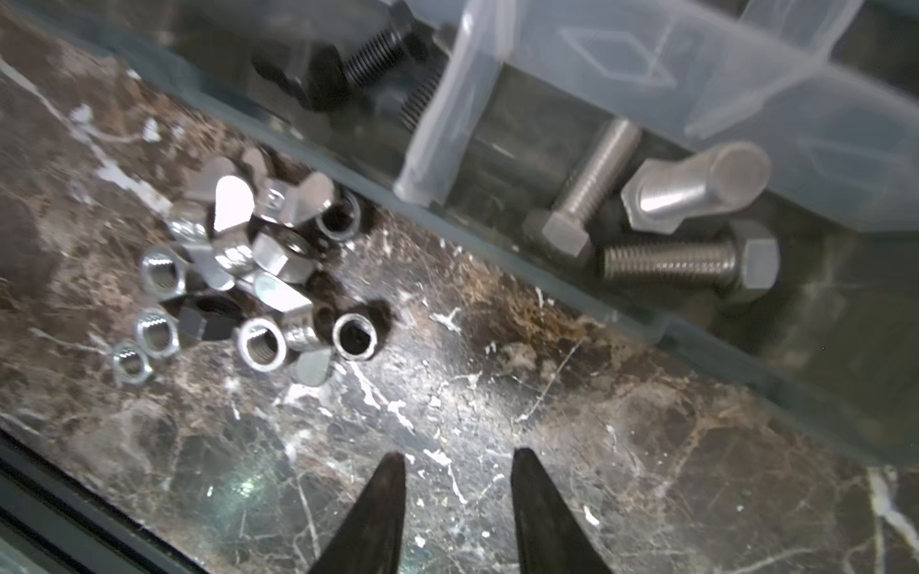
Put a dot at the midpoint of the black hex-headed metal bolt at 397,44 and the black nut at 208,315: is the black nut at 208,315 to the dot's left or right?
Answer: Left.
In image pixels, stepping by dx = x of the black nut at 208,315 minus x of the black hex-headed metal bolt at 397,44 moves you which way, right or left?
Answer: Left.
